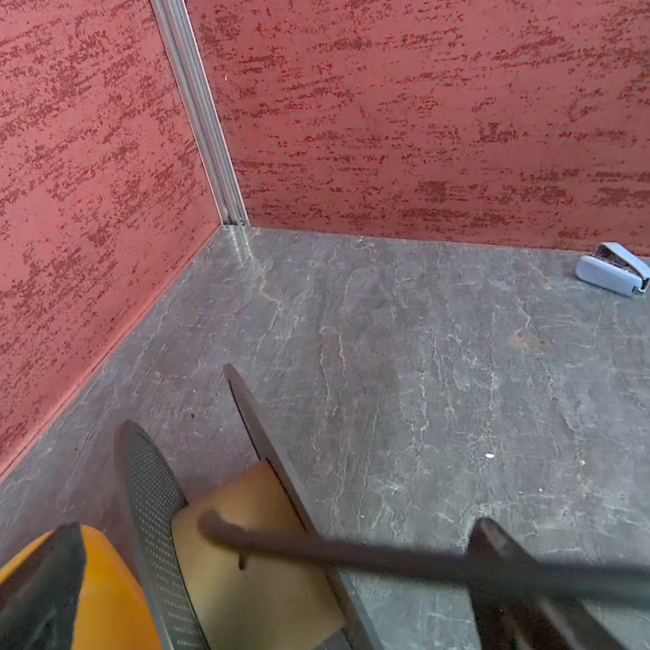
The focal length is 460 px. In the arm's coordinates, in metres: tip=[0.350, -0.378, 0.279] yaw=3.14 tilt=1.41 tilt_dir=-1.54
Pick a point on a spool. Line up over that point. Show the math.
Spool: at (263, 613)
Where the gripper would land: below the picture
Gap right in the picture ≈ -0.038 m
Gap up in the picture ≈ 0.044 m
Picture right, in the arm's axes = (cos(yaw), sin(yaw)) = (cos(3.14), sin(3.14)) = (-1.000, 0.002)
Picture up, in the arm's axes = (-sin(yaw), cos(yaw)) = (-0.002, -1.000)
Move = gap right × picture right + gap up × picture up = -0.038 × (-1.000, 0.002) + 0.044 × (-0.002, -1.000) = (0.038, -0.044) m
Goal = tip + move = (0.350, -0.378) + (0.038, -0.044) = (0.388, -0.422) m
Distance to move = √(0.038² + (-0.044)²) = 0.058 m
Lined up to begin with (within 0.02 m)? 0.058 ≥ 0.02, so no
